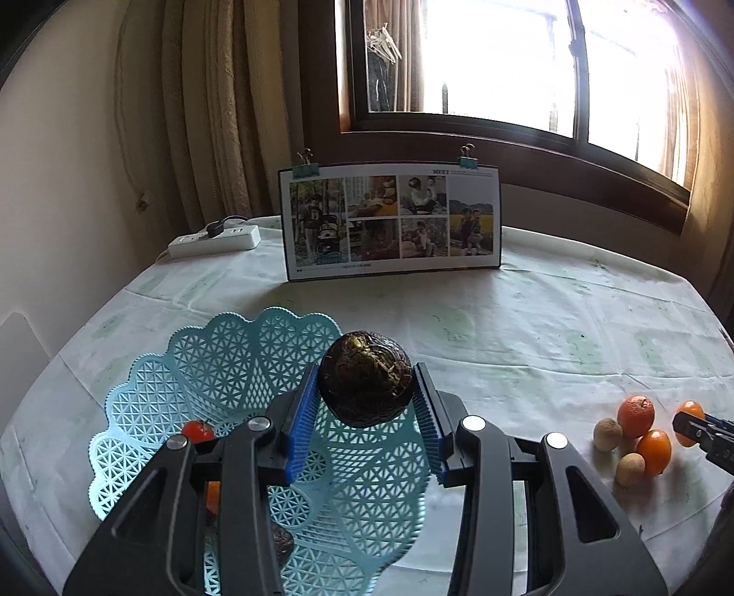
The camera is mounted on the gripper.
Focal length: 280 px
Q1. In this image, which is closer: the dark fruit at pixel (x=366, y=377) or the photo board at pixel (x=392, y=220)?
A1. The dark fruit, I think.

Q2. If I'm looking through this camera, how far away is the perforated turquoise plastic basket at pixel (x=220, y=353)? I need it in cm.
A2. It's about 20.4cm away.

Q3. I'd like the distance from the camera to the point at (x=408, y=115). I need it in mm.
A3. Depth: 703mm.

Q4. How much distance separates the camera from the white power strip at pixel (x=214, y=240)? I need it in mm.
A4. 436mm, roughly.

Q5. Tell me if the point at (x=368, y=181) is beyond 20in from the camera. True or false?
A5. False

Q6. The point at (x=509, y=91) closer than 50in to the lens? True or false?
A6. True

